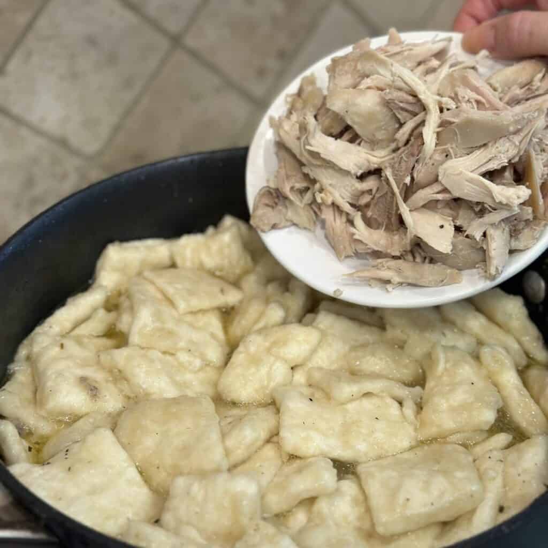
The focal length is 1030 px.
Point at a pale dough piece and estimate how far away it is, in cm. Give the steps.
Location: (93, 484)
Edge pixels: (10, 466), (160, 504)
Size in the image = sqrt((160 - 10)^2 + (504 - 466)^2) = 155 px
Physical size: about 6.0 cm
Distance from the camera = focal length * physical size / size in the image = 1030 * 6.0 / 155 = 39.9 cm
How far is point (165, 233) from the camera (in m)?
0.499
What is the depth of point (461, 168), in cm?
40.1
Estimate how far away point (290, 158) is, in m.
0.440
